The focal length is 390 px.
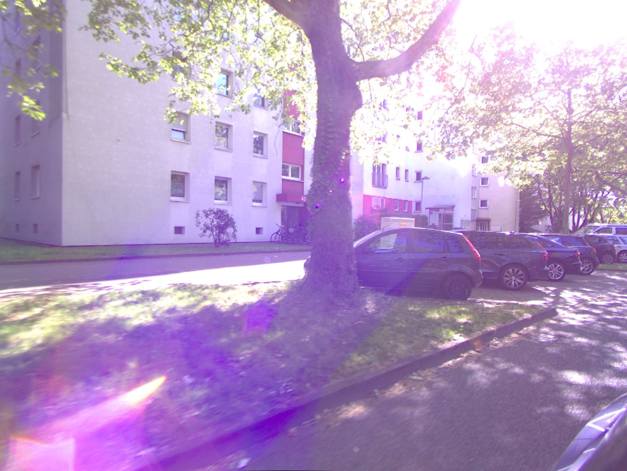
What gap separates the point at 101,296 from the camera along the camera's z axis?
20.2ft

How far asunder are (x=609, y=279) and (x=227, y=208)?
52.7 ft

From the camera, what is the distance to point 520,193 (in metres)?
50.2

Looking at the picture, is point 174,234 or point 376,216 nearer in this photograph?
point 174,234

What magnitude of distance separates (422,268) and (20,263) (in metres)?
9.89

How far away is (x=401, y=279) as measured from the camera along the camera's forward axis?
8.24 metres

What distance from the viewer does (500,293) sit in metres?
9.43

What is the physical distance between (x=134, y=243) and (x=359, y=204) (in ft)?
58.3

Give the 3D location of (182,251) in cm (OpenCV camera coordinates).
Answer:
(-465, 55, 1353)

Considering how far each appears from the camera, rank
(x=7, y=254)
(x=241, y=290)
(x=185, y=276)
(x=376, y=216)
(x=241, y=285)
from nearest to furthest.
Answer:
(x=241, y=290) < (x=241, y=285) < (x=185, y=276) < (x=7, y=254) < (x=376, y=216)

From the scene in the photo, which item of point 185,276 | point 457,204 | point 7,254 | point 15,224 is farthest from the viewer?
point 457,204

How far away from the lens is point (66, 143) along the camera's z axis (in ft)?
47.4

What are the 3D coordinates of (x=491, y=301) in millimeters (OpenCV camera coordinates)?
(3483, 1244, 7896)

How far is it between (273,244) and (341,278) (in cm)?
1320

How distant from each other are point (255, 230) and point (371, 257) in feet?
55.4

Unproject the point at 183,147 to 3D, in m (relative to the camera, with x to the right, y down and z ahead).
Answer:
(-6.28, -4.06, 18.33)

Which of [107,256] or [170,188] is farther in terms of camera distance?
[170,188]

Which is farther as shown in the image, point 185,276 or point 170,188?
point 170,188

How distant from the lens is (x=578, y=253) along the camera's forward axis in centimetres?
1252

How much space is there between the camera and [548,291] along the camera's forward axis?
10021 millimetres

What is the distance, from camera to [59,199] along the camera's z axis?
47.7ft

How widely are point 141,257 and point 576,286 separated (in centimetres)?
1265

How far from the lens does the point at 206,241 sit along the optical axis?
19457 mm
